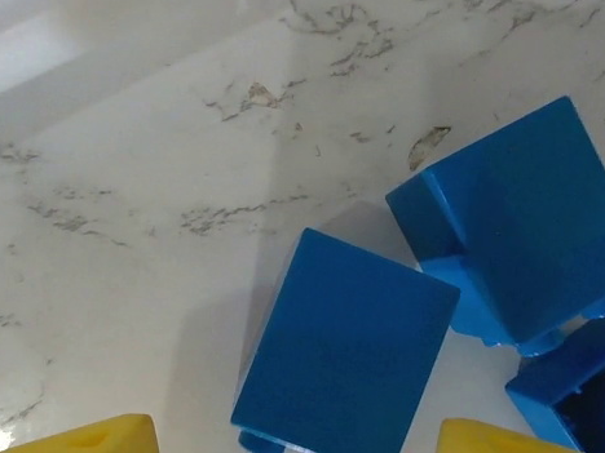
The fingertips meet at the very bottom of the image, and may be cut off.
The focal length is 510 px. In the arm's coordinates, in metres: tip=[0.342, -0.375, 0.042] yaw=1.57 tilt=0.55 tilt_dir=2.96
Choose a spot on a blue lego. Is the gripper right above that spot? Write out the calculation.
Blue lego: at (517, 220)
Where the gripper would land: (298, 443)
Error right in the image ~ 0.041 m
Error up in the image ~ 0.043 m
Image right, in the arm's axes = (cos(yaw), sin(yaw)) = (cos(1.57), sin(1.57)) = (0.001, 1.000)
Image up, in the arm's axes = (-sin(yaw), cos(yaw)) = (-1.000, 0.001)
Move = error right * image right + error up * image up = 0.041 * (0.001, 1.000) + 0.043 * (-1.000, 0.001) = (-0.043, 0.041) m
New position = tip + move = (0.342, -0.375) + (-0.043, 0.041) = (0.299, -0.334) m
Length of the move = sqrt((-0.043)**2 + 0.041**2) = 0.059 m
Lined up (within 0.02 m)? 0.059 >= 0.02, so no
